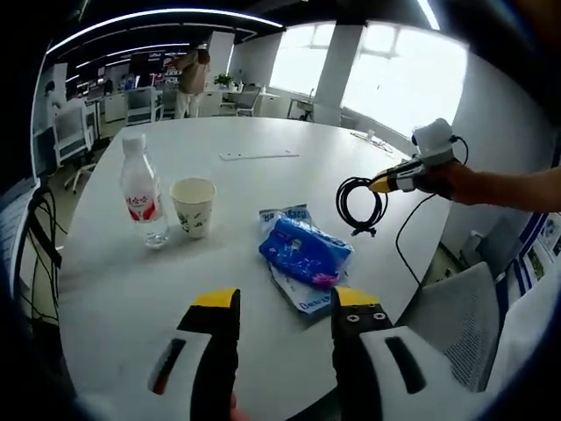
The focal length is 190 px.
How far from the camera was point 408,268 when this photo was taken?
32.9cm

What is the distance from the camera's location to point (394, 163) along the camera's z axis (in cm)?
105.9

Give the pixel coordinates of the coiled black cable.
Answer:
[358,203]

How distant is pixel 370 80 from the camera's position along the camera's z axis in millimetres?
2175

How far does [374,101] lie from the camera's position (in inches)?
89.18

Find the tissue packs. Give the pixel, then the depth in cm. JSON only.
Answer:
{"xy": [305, 253], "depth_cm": 28.2}

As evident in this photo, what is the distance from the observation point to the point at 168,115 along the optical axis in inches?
83.88

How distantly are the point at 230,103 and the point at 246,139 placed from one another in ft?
8.907

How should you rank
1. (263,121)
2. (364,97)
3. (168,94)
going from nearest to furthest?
1. (263,121)
2. (168,94)
3. (364,97)

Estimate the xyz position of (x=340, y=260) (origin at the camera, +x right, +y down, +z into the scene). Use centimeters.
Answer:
(8.4, 7.9, 26.7)

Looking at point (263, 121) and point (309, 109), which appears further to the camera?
point (309, 109)

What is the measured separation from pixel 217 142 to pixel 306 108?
2.843 meters

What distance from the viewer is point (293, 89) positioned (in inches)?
139.40

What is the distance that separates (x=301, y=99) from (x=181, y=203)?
382.4 centimetres

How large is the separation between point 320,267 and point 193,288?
18.8 centimetres

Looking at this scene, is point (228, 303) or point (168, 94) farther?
point (168, 94)

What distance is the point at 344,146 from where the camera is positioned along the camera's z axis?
39.40 inches

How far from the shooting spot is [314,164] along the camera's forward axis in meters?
0.640

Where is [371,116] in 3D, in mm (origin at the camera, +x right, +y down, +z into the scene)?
(1331, -1450, 2400)
